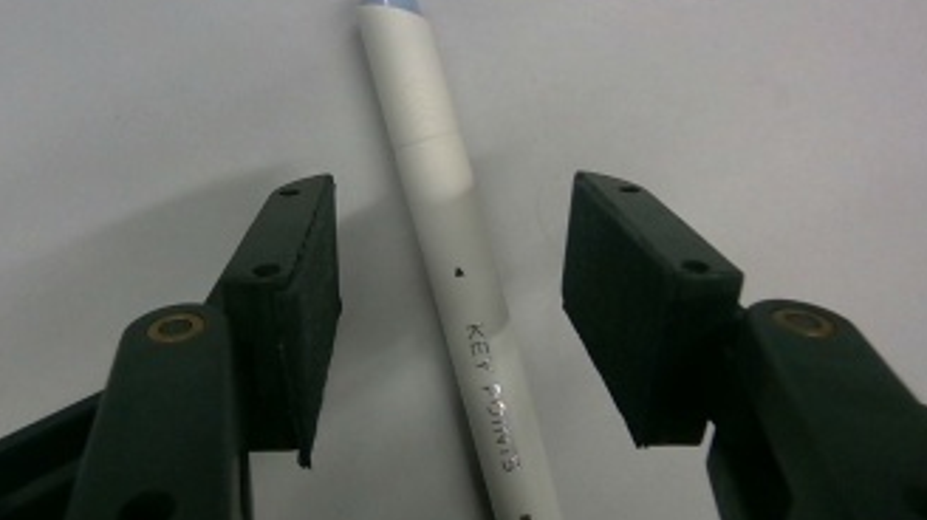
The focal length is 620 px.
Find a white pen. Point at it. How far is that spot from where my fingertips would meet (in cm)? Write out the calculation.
Where the fingertips would meet: pixel (467, 262), depth ≈ 11.2 cm
White pen: pixel (397, 35), depth ≈ 10.8 cm
Ahead = object depth − fingertip depth = 10.8 − 11.2 = -0.4 cm
Right of the fingertips ≈ -1.3 cm
Down from the fingertips ≈ -4.0 cm
Distance = √(ahead² + right² + down²) = √((-0.4)² + (-1.3)² + (-4.0)²) = 4.2 cm
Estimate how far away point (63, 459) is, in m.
0.062
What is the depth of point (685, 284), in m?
0.071
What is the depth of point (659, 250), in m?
0.075
